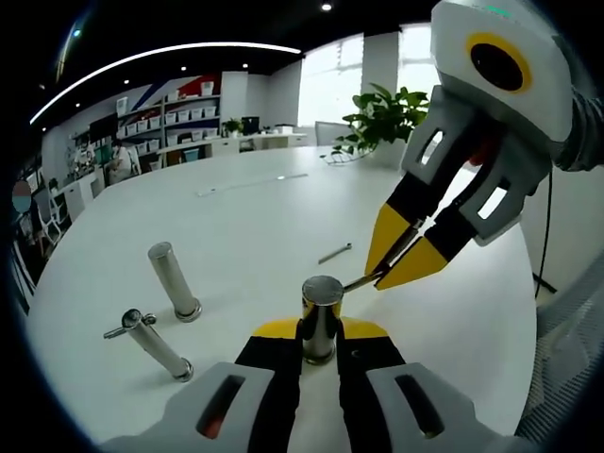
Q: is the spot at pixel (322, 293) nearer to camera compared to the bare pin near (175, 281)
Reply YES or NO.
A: YES
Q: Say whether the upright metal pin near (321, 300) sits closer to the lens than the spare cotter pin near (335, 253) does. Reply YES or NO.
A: YES
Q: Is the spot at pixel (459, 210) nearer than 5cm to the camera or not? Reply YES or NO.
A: NO
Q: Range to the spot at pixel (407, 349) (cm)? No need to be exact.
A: about 12cm
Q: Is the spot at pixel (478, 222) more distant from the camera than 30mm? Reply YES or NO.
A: YES
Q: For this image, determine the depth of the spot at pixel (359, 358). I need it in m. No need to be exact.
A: about 0.07m
